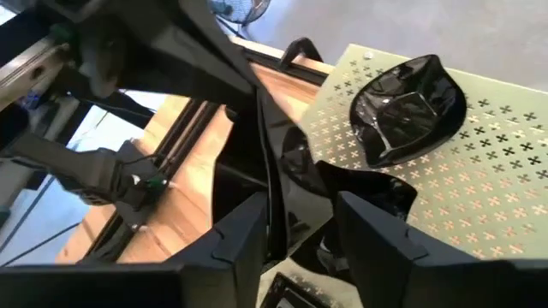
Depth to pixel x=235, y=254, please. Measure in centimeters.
6.1 centimeters

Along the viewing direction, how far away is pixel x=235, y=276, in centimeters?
6.0 centimeters

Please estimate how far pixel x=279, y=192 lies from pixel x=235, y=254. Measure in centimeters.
6.7 centimeters

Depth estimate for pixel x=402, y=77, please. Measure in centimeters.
24.7 centimeters

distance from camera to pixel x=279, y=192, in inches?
5.0 inches

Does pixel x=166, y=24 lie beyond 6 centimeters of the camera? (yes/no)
yes

